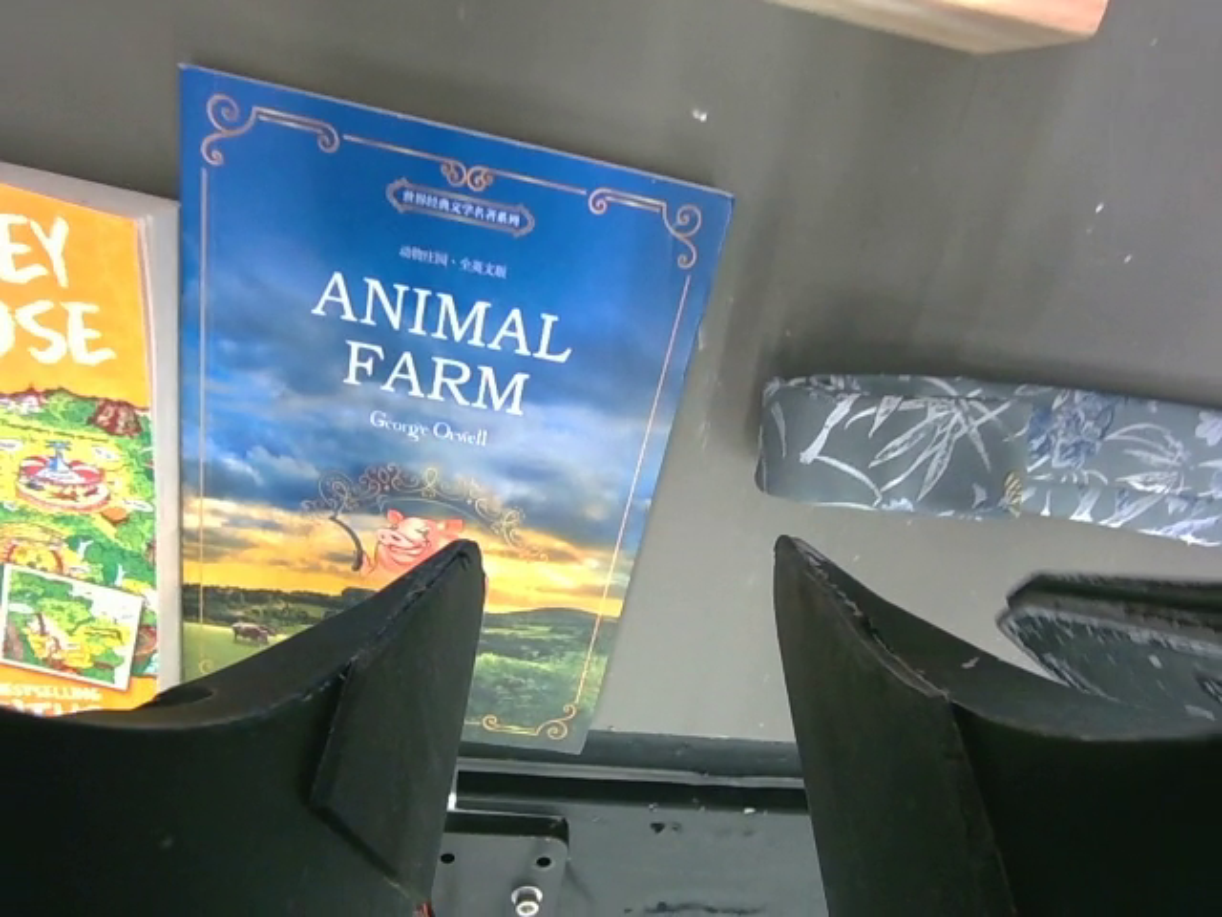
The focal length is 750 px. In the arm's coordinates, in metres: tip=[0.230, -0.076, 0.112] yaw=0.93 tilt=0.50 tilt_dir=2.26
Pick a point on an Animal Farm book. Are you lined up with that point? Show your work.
Animal Farm book: at (443, 319)
Spot straight below the gripper: (592, 413)
Error right in the image: about -0.042 m
Error up in the image: about 0.031 m
Image right, in the arm's axes = (cos(yaw), sin(yaw)) = (cos(0.93), sin(0.93)) = (0.598, 0.802)
Image up, in the arm's axes = (-sin(yaw), cos(yaw)) = (-0.802, 0.598)
Move = error right * image right + error up * image up = -0.042 * (0.598, 0.802) + 0.031 * (-0.802, 0.598) = (-0.050, -0.015) m
Goal = tip + move = (0.230, -0.076) + (-0.050, -0.015) = (0.180, -0.091) m
Distance to move = sqrt((-0.050)^2 + (-0.015)^2) = 0.052 m
Lined up (within 0.02 m)? 0.052 >= 0.02, so no
